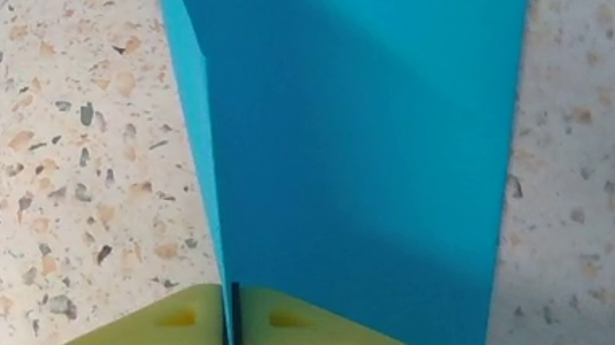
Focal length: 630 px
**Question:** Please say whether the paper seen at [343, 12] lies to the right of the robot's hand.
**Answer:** Yep

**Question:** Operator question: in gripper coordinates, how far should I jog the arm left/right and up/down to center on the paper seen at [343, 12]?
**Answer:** 0.023 meters to the right, then 0.028 meters up

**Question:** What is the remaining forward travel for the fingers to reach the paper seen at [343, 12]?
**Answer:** 0.058 meters

